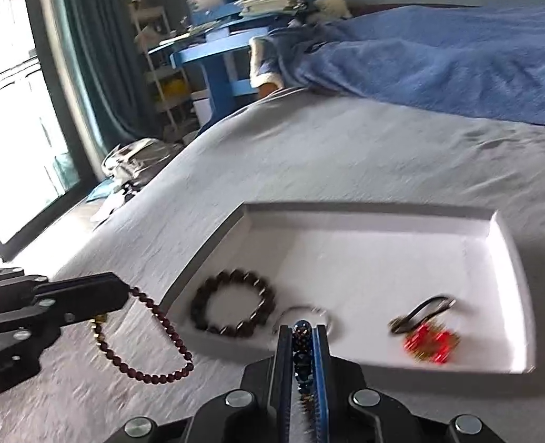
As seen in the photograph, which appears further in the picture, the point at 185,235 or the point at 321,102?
the point at 321,102

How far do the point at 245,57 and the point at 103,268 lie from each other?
1.863 meters

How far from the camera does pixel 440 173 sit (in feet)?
1.426

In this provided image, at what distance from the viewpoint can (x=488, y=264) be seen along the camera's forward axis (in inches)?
10.07

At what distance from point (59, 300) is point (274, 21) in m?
1.451

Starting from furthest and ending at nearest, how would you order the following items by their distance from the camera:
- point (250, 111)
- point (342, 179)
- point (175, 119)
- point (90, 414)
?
point (175, 119), point (250, 111), point (342, 179), point (90, 414)

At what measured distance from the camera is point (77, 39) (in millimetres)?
1419

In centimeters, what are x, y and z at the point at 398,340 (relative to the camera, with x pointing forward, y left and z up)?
(22.0, -9.5, -8.9)

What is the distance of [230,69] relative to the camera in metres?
1.942

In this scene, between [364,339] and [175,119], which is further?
[175,119]

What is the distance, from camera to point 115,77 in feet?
5.562

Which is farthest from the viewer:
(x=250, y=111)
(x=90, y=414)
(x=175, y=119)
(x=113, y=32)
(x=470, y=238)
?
(x=175, y=119)

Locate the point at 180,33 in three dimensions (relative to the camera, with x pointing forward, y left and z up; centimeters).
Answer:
(145.0, 49.6, 99.6)

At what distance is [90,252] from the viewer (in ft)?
1.418

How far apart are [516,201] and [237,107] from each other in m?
1.900

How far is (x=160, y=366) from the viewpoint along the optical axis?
0.820 feet

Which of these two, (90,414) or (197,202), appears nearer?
(90,414)

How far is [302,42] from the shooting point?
41.03 inches

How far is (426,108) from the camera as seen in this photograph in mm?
792

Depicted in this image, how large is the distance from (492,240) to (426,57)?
2.455ft

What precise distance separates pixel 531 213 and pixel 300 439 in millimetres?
373

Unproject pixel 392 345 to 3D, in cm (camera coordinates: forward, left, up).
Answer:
(21.8, -9.0, -9.2)

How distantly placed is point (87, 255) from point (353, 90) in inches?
32.98
